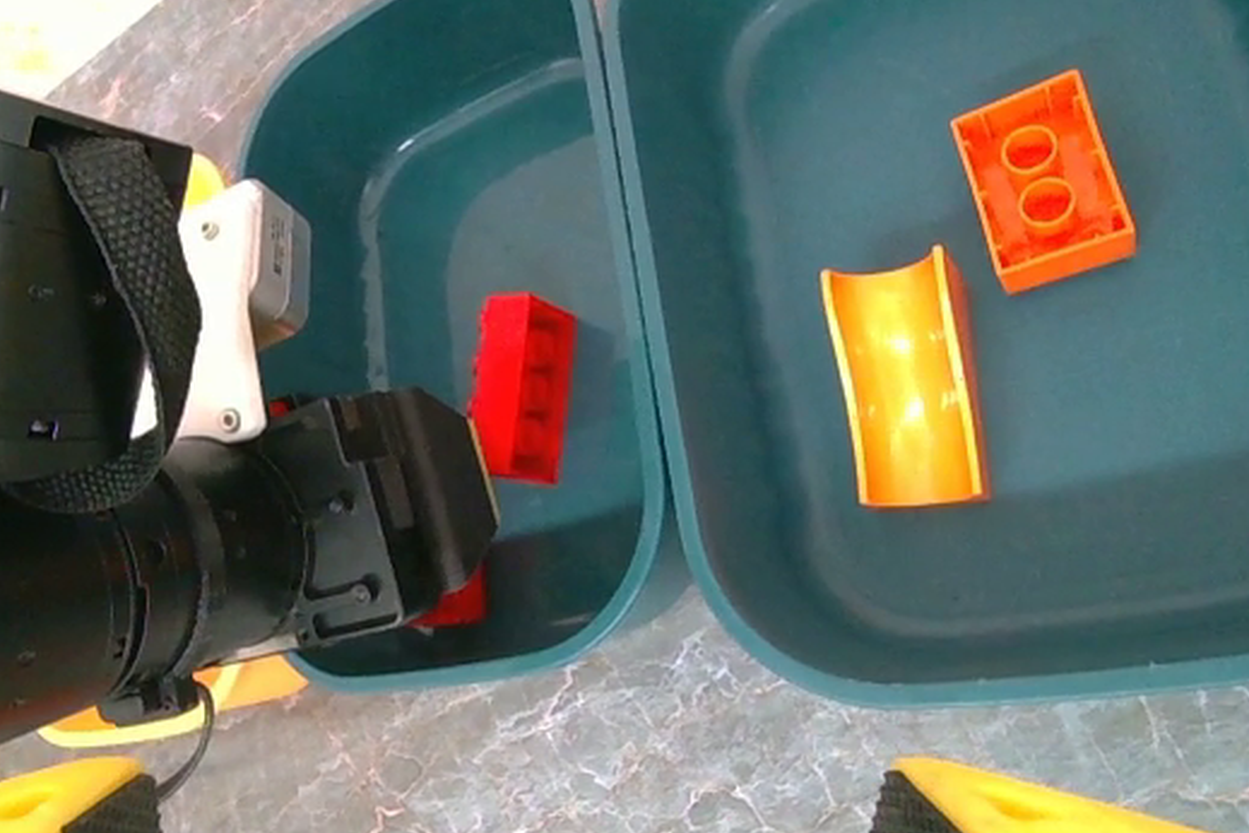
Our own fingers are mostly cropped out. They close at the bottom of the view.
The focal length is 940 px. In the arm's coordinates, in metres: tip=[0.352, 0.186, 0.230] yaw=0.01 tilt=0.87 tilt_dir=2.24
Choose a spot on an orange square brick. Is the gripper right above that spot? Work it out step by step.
Orange square brick: at (1043, 179)
Going straight down, the gripper lands at: (899, 707)
Gap right in the image ≈ 0.036 m
Gap up in the image ≈ 0.133 m
Image right, in the arm's axes = (cos(yaw), sin(yaw)) = (cos(0.01), sin(0.01)) = (1.000, 0.010)
Image up, in the arm's axes = (-sin(yaw), cos(yaw)) = (-0.010, 1.000)
Move = gap right × image right + gap up × image up = 0.036 × (1.000, 0.010) + 0.133 × (-0.010, 1.000) = (0.035, 0.133) m
Goal = tip + move = (0.352, 0.186) + (0.035, 0.133) = (0.387, 0.319) m
Length of the move = √(0.035² + 0.133²) = 0.138 m
Lined up (within 0.02 m)? 0.138 ≥ 0.02, so no
